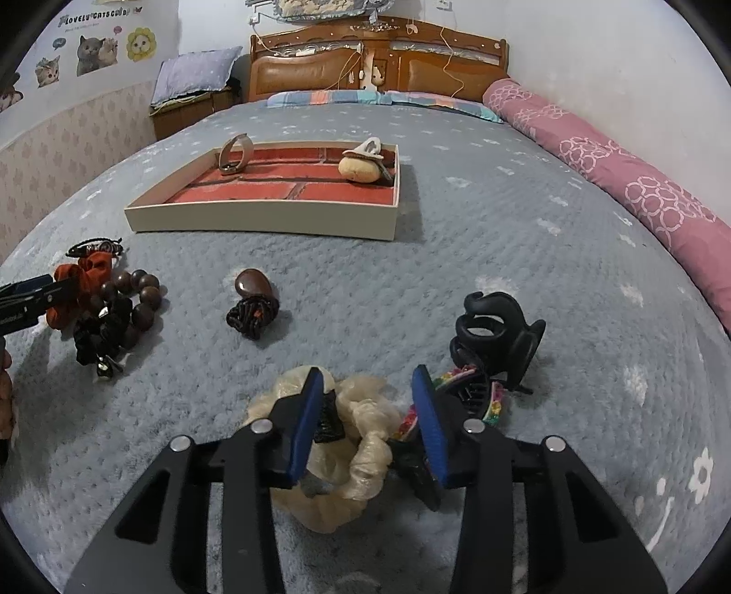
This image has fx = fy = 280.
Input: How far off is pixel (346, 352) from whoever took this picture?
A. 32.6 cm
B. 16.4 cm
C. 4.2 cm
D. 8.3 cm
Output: B
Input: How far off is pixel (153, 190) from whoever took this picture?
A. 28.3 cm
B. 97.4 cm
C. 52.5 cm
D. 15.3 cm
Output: A
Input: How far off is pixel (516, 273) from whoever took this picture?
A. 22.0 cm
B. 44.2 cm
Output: A
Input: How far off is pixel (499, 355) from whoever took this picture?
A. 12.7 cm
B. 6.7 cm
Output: A
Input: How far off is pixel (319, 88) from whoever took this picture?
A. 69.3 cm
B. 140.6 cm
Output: B
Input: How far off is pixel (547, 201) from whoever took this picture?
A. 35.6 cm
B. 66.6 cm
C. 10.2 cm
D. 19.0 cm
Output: A
